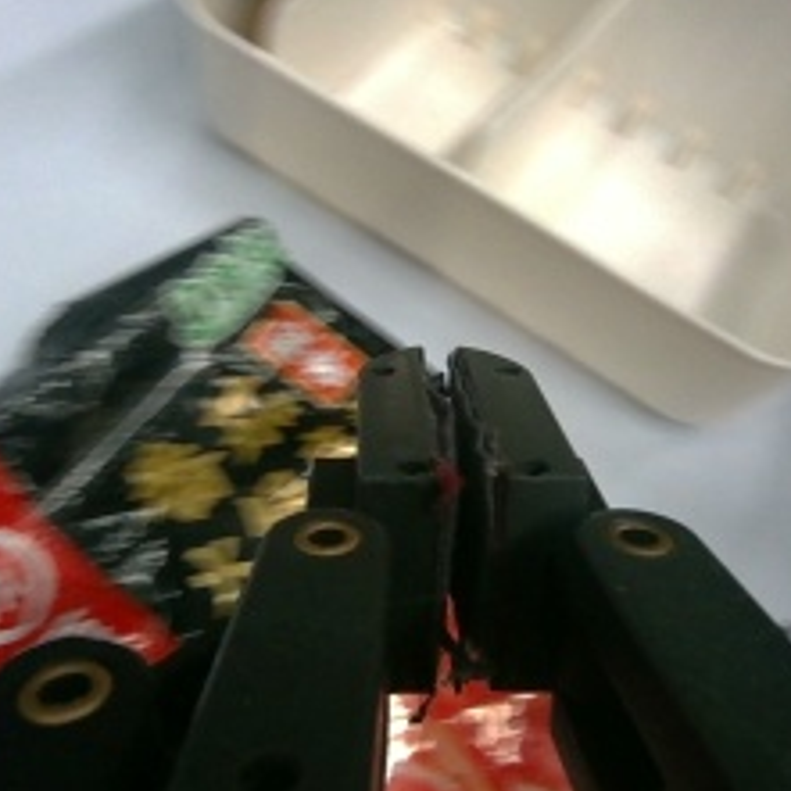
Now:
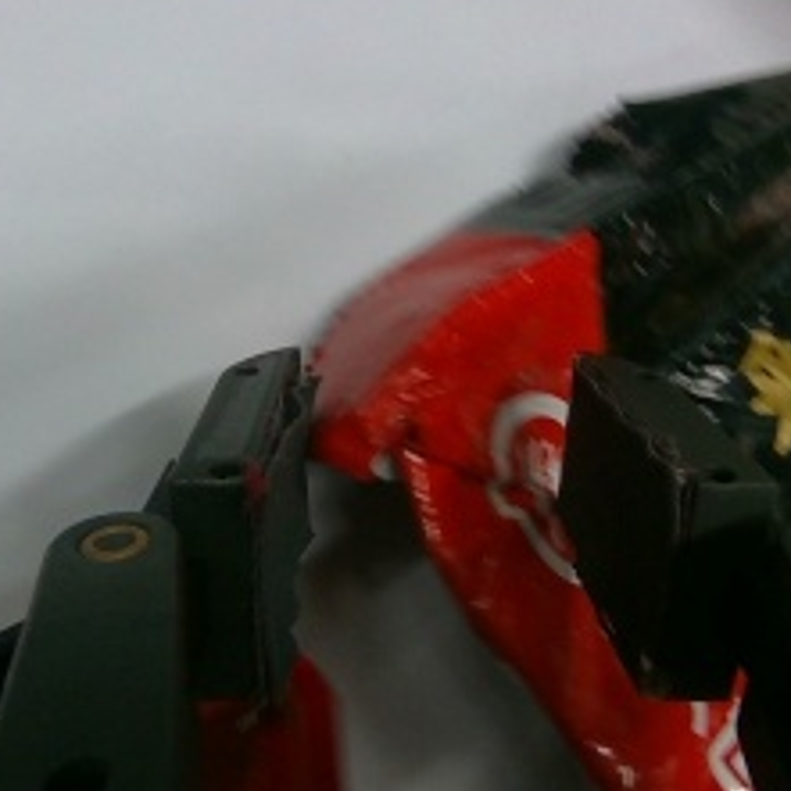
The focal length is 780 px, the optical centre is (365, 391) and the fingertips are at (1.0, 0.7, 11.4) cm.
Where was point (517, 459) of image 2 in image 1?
out of view
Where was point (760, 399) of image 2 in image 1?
[139, 490]
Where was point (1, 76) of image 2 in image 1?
out of view
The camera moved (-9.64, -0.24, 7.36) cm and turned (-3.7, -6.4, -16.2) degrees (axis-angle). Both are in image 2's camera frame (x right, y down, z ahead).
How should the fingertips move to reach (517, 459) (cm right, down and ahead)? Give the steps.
Same point in image 1: out of view, so can't triangulate
Estimated depth ≈ 9.3 cm
Right of the camera = (x - centre x) · depth / focal length = (517 - 365) · 9.3 / 780 = 1.8 cm
Down from the camera = (y - centre y) · depth / focal length = (459 - 391) · 9.3 / 780 = 0.8 cm
Offset = (right, down, depth) - fingertips = (1.8, 0.8, 9.3) - (1.0, 0.7, 11.4) = (0.8, 0.1, -2.1) cm
Between the fingers? yes
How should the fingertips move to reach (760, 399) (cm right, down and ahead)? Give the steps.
Same point in image 1: (139, 490)
Lens distortion: small
Corrected for the turn = (139, 490) rotated by (3.7, 6.4, 16.2) degrees = (219, 385)
Shift in x = 219 - 760 = -541 px
Pixels from centre = 219 - 365 = -146 px
Depth = (focal length · move right - pixels from centre · move ahead) / shift = (780 · (-9.64) - (-146) · 7.36) / (-541) = (-7519.2 - (-1074.56)) / (-541) = -6444.64 / (-541) = 11.9 cm
Right of the camera = (x - centre x) · depth / focal length = (760 - 365) · 11.9 / 780 = 6.0 cm
Down from the camera = (y - centre y) · depth / focal length = (399 - 391) · 11.9 / 780 = 0.1 cm
Offset = (right, down, depth) - fingertips = (6.0, 0.1, 11.9) - (1.0, 0.7, 11.4) = (5.0, -0.6, 0.5) cm
Between the fingers? no
